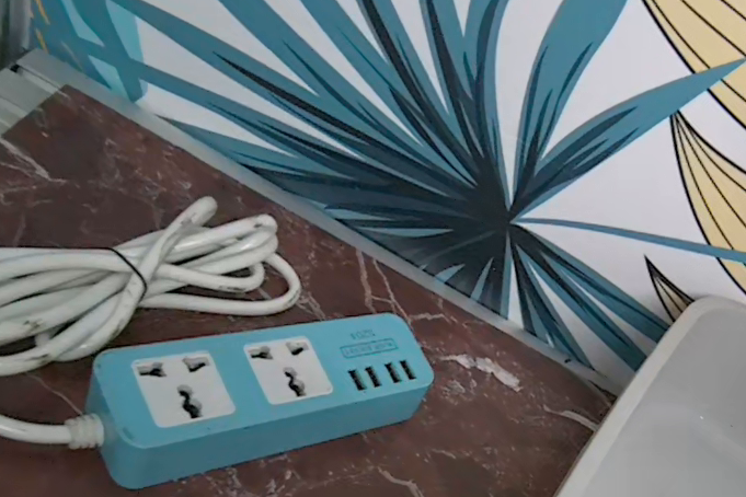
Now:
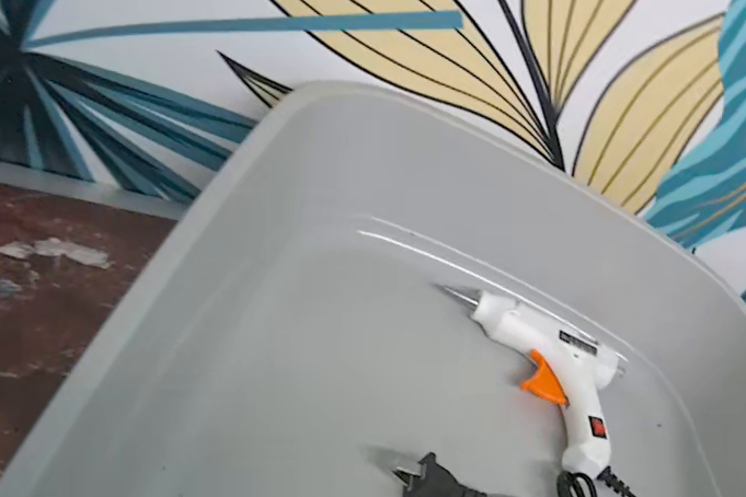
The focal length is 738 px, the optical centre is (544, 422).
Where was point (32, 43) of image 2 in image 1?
[520, 219]
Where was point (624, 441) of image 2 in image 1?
out of view
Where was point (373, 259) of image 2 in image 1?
[698, 439]
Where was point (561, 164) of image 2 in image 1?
out of view
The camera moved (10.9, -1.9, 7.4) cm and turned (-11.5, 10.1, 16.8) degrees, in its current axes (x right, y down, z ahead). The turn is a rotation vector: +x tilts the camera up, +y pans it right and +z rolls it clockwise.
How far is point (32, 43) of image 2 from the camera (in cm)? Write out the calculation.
Match in image 1: (520, 219)
Lens distortion: small, but non-square pixels can throw off triangulation
Estimated depth ≈ 36.8 cm
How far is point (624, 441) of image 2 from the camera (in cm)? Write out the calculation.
Match in image 1: out of view, so can't triangulate
Estimated depth ≈ 48.9 cm
